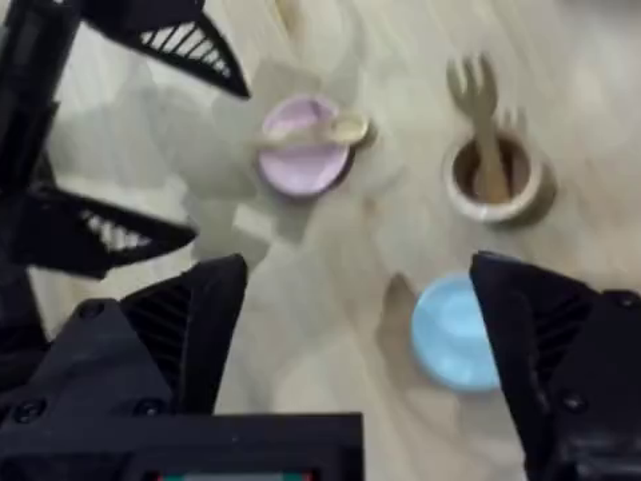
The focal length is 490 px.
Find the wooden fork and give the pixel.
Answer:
[473, 82]

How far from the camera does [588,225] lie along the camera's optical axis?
30.9 cm

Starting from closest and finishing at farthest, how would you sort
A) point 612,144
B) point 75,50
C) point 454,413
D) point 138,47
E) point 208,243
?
point 138,47 → point 612,144 → point 454,413 → point 208,243 → point 75,50

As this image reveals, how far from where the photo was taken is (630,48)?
0.29m

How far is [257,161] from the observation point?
409 millimetres

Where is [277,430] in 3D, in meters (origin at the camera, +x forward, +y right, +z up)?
(0.100, -0.009, -0.038)

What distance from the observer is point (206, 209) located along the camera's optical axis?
432 millimetres

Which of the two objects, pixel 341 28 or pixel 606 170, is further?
pixel 341 28

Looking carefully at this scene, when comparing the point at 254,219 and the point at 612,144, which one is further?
the point at 254,219

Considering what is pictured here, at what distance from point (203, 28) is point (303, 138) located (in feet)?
0.39

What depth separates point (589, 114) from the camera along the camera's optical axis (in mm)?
305

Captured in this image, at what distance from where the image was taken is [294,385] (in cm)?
40.4

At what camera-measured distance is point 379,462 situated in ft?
1.23

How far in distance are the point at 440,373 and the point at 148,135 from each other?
32.6 cm

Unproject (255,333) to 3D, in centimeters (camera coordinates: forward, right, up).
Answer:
(41.7, -5.4, -7.8)

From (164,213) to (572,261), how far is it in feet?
1.11

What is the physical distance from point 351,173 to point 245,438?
11.54 inches

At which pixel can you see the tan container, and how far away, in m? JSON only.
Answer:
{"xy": [500, 214], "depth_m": 0.276}

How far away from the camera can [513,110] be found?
0.32 meters
